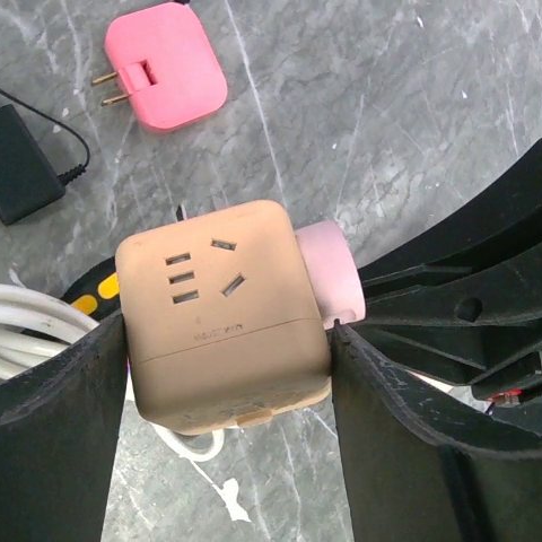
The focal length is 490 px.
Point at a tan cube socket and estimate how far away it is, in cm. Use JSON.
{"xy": [217, 294], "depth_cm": 13.1}
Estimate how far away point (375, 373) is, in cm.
10.2
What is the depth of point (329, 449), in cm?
33.9
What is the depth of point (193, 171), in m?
0.298
